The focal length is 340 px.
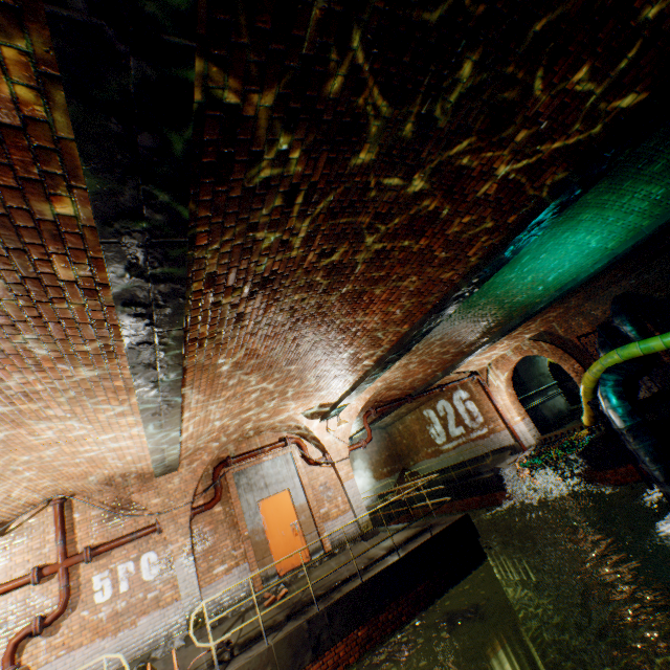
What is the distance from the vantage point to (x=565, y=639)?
1127 centimetres

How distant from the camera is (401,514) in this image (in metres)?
19.8

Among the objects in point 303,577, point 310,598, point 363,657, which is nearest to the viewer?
point 363,657

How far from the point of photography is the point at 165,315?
10.6 feet

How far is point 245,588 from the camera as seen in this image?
923 cm

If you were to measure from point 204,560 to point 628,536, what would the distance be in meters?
13.2

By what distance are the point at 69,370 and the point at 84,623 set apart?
7.96 metres

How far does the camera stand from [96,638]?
7.76 meters

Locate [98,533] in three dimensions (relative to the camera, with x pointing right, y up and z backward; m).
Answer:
(-6.14, -5.16, -8.71)

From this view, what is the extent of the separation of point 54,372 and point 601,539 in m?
16.3

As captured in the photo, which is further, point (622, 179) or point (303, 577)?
point (303, 577)

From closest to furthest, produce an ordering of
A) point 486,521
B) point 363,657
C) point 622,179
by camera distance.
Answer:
1. point 622,179
2. point 363,657
3. point 486,521

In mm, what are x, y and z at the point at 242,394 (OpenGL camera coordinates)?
(-1998, -1275, -7223)

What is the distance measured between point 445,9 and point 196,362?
176 inches

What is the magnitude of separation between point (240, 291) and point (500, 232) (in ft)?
12.5

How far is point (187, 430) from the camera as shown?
713 cm

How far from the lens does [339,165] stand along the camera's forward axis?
3.07 metres

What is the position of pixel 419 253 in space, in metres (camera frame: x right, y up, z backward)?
(1.25, 1.20, -4.96)

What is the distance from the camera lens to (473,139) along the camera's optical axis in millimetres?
3492

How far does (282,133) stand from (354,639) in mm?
10004

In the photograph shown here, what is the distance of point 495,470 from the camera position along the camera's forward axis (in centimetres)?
1468

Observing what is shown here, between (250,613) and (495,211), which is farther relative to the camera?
(250,613)

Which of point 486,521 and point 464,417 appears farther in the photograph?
point 464,417
